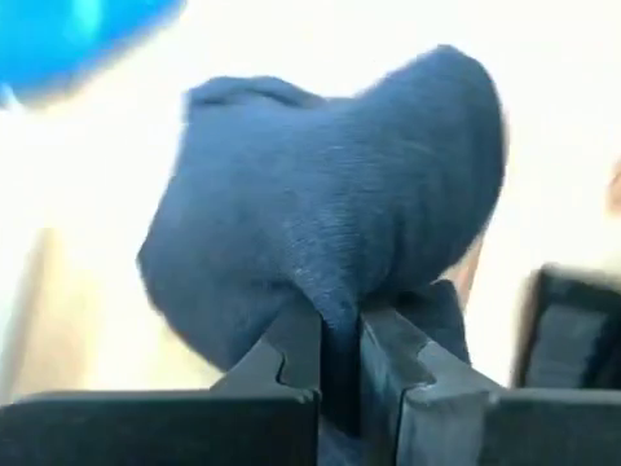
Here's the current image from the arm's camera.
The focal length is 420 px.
Question: Report the point-to-point distance between pixel (x=272, y=342) and pixel (x=285, y=238).
[A] 3.4 centimetres
[B] 5.7 centimetres
[C] 16.4 centimetres
[D] 9.7 centimetres
Answer: A

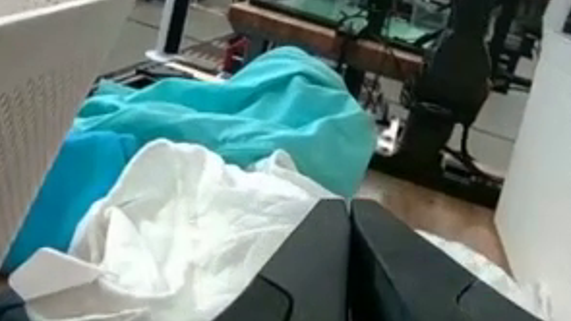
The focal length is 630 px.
Question: Report the point-to-point distance between pixel (x=403, y=165) and pixel (x=213, y=314).
[A] 49.5 centimetres
[B] 108.5 centimetres
Answer: A

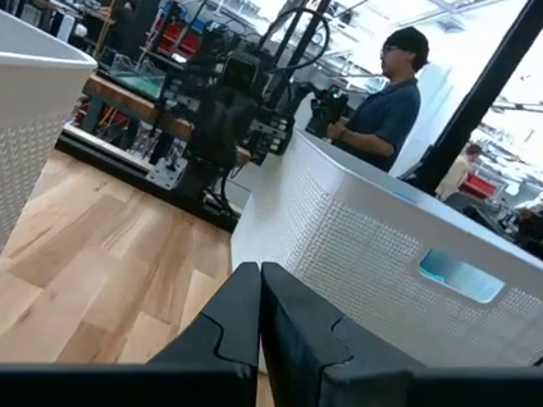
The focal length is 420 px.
Question: Report the point-to-point distance between pixel (x=204, y=113) and pixel (x=314, y=220).
[A] 15.4 centimetres
[B] 66.4 centimetres
[C] 40.8 centimetres
[D] 25.1 centimetres
Answer: D

